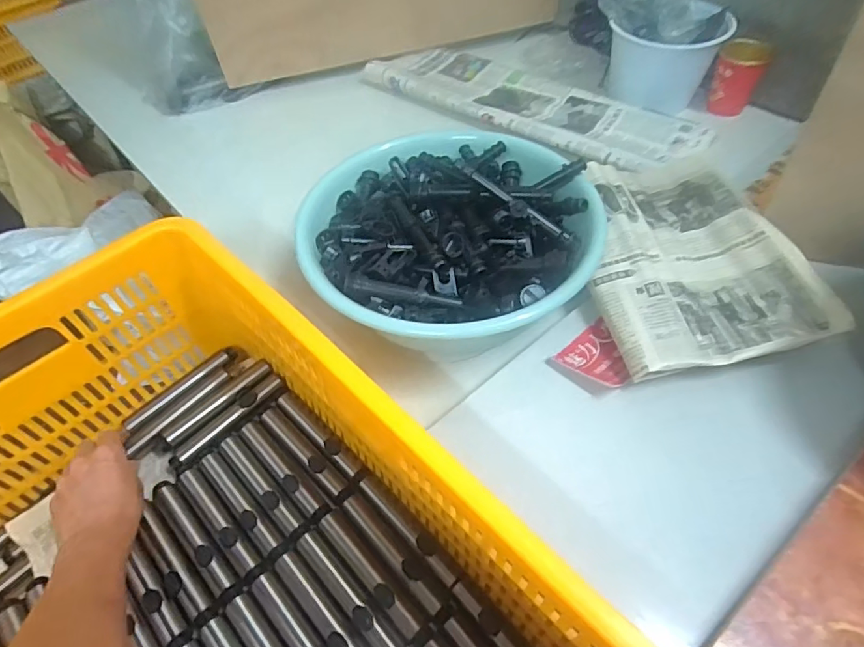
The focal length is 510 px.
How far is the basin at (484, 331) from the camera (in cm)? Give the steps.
Edge pixels: (294, 246), (605, 246)
Real span: about 33.9 cm
Span in pixels = 605 - 294 = 311 px
Depth = focal length * real span / span in pixels = 510 * 33.9 / 311 = 55.6 cm
